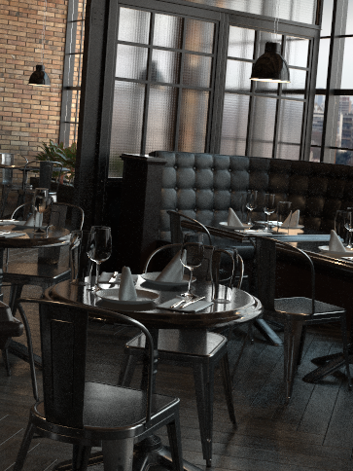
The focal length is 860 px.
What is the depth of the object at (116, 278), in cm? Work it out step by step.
Endpoints: (98, 280), (138, 279)
Actual span ~ 16.5 cm
Span in the image = sqrt((138 - 98)**2 + (280 - 279)**2) = 40 px
Depth = focal length * actual span / span in the image = 860 * 16.5 / 40 = 354.8 cm
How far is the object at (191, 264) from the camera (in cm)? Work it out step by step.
Endpoints: (190, 242), (190, 298)
Actual span ~ 22.0 cm
Span in the image = 298 - 242 = 56 px
Depth = focal length * actual span / span in the image = 860 * 22.0 / 56 = 337.9 cm
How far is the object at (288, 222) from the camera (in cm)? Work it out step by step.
Endpoints: (275, 224), (299, 218)
Actual span ~ 17.8 cm
Span in the image = sqrt((299 - 275)**2 + (224 - 218)**2) = 25 px
Depth = focal length * actual span / span in the image = 860 * 17.8 / 25 = 612.3 cm
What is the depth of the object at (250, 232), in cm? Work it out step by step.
Endpoints: (234, 231), (271, 232)
Actual span ~ 24.9 cm
Span in the image = sqrt((271 - 234)**2 + (232 - 231)**2) = 37 px
Depth = focal length * actual span / span in the image = 860 * 24.9 / 37 = 578.8 cm
